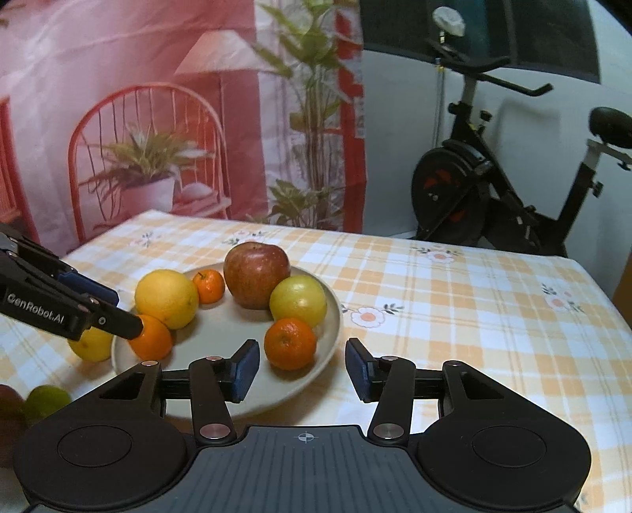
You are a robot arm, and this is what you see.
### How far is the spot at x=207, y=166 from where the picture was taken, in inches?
Around 27 inches

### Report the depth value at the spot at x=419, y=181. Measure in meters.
Around 1.30 meters

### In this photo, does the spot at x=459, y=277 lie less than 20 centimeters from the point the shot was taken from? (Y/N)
N

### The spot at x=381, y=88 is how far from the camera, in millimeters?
Around 1191 millimeters

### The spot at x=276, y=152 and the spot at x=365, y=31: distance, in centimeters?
Around 104 centimeters

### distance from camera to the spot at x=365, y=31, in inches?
Around 43 inches

